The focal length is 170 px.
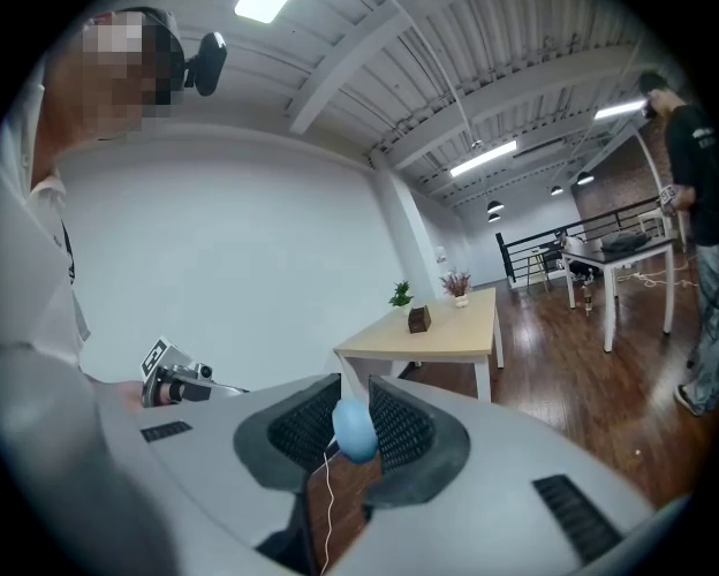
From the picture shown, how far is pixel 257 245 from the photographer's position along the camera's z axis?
974 mm

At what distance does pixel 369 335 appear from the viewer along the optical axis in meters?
1.222

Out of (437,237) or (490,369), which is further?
(437,237)

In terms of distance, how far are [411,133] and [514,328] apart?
8.759 ft

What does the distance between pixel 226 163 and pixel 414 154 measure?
6.719ft

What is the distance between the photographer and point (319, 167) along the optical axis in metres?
1.452

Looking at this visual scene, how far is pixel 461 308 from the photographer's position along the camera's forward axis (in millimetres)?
1031

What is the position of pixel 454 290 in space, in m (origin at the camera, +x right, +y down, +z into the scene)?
(0.632, 0.019, 1.074)

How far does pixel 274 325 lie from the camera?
0.964 metres

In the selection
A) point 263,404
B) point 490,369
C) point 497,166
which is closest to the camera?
point 263,404

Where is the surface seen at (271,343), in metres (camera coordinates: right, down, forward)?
(-0.513, 0.325, 0.929)

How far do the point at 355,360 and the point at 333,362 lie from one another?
17.8 cm

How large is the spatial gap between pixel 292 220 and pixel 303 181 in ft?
1.421

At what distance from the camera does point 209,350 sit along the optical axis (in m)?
0.696

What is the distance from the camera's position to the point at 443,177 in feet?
9.860

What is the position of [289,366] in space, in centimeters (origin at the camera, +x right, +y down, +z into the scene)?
(-42.6, 48.3, 97.3)

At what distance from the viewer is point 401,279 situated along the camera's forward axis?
6.560ft

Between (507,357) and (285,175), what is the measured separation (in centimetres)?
246.3

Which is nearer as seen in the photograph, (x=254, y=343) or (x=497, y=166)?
(x=254, y=343)

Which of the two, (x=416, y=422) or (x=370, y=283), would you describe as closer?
(x=416, y=422)

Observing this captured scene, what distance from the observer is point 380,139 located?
182.8 cm

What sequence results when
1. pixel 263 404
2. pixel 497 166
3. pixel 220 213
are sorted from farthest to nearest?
pixel 497 166 > pixel 220 213 > pixel 263 404

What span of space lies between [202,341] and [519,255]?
4.592 meters
